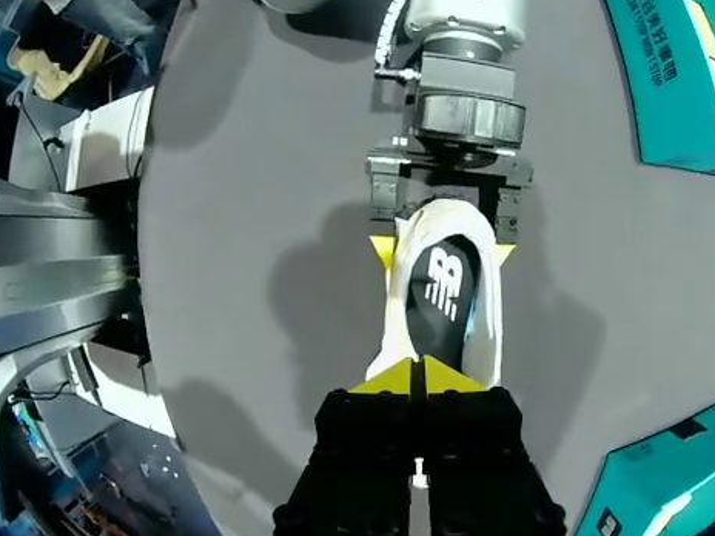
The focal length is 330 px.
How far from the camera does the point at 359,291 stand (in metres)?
0.32

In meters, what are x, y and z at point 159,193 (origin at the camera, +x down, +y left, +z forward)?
(-0.083, 0.247, 0.341)

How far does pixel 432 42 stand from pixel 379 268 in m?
0.21

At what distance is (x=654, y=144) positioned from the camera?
0.758ft

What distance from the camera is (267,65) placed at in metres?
0.31

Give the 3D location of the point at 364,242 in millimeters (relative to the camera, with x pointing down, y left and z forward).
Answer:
(-25, -6, 314)

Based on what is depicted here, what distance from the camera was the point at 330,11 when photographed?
11.57 inches

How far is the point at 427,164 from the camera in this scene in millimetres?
241

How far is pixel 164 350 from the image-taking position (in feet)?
1.19

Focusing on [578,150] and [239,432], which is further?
[239,432]

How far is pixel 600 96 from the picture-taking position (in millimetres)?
260

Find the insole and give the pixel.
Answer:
(443, 290)

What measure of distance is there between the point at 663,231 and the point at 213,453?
25.82 inches

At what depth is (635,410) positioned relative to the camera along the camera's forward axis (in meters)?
0.29

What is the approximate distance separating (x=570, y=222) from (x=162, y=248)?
46.3 cm

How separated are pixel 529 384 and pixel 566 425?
9.2cm

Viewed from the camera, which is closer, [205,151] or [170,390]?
[205,151]

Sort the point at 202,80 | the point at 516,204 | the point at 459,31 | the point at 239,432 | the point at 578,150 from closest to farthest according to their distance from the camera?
the point at 459,31 → the point at 516,204 → the point at 578,150 → the point at 202,80 → the point at 239,432
